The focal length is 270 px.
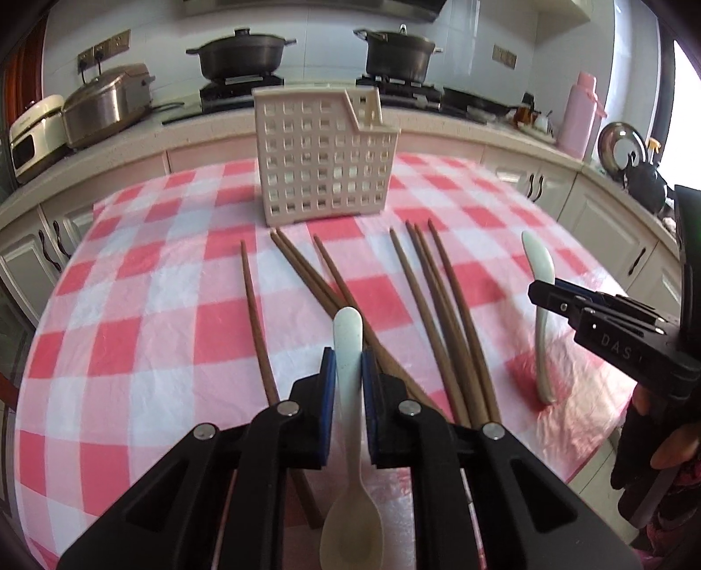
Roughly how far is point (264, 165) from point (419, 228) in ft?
0.600

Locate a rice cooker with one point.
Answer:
(107, 104)

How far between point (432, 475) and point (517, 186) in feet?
3.058

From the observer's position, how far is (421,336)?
201mm

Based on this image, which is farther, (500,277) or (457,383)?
(500,277)

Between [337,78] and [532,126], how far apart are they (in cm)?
80.1

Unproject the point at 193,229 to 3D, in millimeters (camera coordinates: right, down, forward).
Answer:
(-184, -65, 281)

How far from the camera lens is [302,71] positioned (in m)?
0.780

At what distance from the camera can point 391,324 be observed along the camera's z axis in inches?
8.16

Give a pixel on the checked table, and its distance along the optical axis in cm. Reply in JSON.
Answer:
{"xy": [142, 308], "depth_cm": 19.3}

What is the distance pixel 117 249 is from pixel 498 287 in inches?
17.53

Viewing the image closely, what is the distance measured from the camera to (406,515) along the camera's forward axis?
0.109m

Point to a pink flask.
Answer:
[581,115]

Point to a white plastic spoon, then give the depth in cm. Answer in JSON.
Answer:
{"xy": [349, 397], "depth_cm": 11.9}

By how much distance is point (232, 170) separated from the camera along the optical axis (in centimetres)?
41.6

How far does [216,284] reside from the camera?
0.222 m

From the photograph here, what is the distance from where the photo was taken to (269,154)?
0.228 metres

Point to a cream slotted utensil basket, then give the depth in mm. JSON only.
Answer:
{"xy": [326, 157], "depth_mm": 252}

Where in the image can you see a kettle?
(645,182)

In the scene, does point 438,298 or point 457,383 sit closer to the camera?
point 457,383

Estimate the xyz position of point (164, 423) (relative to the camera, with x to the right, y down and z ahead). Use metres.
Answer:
(-0.121, 0.090, 0.131)

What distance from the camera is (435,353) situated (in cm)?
18.9
